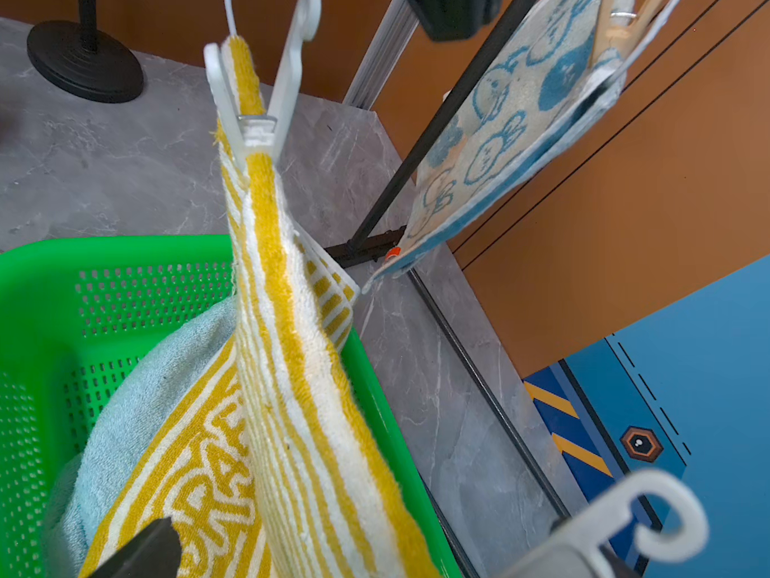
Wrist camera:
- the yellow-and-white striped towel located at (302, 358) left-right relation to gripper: Left.
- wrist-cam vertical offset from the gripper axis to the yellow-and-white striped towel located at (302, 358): Up by 2.8 centimeters.
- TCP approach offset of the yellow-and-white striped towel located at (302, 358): 3.6 centimeters.
